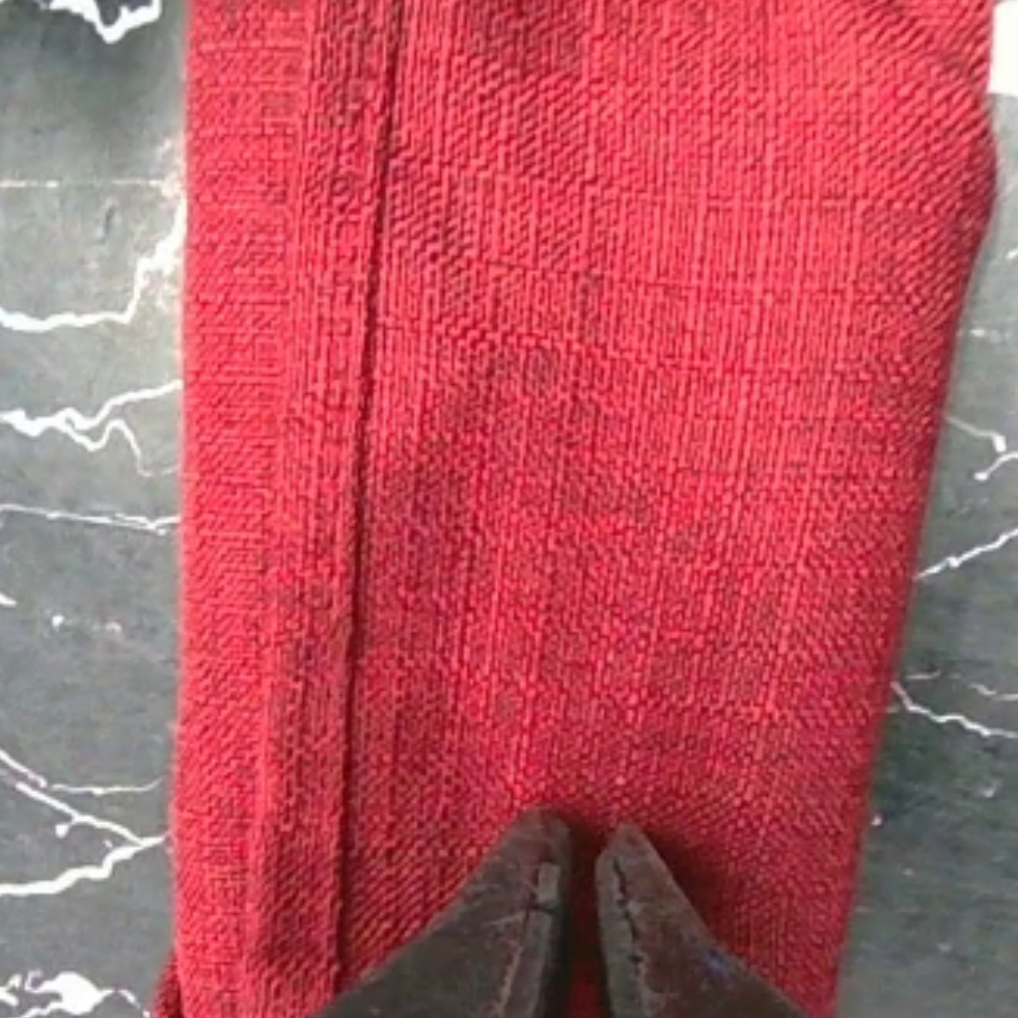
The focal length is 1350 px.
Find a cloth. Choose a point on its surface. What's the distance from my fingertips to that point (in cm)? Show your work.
Where the fingertips would meet: at (577, 843), depth ≈ 14.9 cm
Cloth: at (589, 169), depth ≈ 13.8 cm
Ahead = object depth − fingertip depth = 13.8 − 14.9 = -1.1 cm
Right of the fingertips ≈ 0.1 cm
Down from the fingertips ≈ -7.0 cm
Distance = √(ahead² + right² + down²) = √((-1.1)² + 0.1² + (-7.0)²) = 7.1 cm
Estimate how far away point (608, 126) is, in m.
0.137
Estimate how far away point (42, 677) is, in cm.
17.8
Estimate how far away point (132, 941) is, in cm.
18.6
